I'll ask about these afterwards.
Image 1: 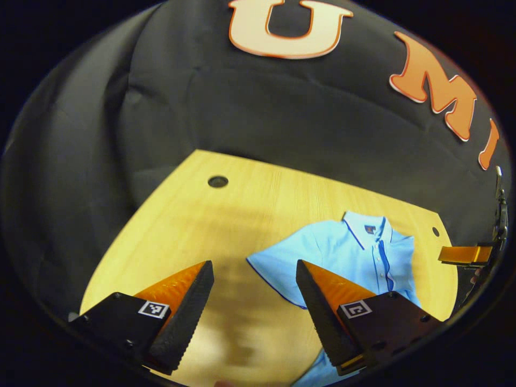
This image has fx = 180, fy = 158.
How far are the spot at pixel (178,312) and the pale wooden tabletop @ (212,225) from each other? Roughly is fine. 0.30m.
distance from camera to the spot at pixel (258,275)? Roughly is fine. 0.29m.
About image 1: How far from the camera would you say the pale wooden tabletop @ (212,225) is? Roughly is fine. 0.36m.
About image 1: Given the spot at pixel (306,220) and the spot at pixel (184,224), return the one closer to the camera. The spot at pixel (184,224).
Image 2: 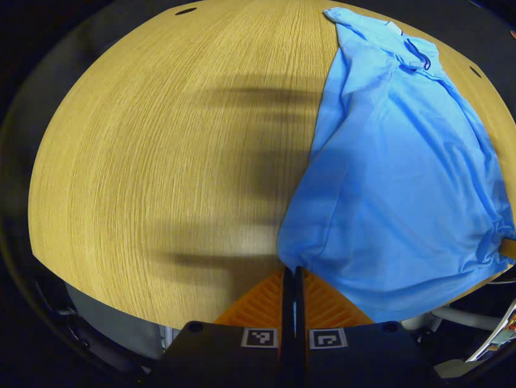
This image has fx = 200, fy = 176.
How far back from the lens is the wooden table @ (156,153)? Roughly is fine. 0.17m.
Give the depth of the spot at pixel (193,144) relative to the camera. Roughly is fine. 0.17m.
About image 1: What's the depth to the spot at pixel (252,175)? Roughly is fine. 0.53m.
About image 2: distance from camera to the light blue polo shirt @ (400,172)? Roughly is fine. 0.15m.
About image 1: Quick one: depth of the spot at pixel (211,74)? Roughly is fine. 0.36m.
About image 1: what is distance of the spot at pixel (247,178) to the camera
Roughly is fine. 0.51m.
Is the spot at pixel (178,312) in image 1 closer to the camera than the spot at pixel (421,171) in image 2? Yes.
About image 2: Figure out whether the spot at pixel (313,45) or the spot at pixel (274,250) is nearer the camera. The spot at pixel (274,250).
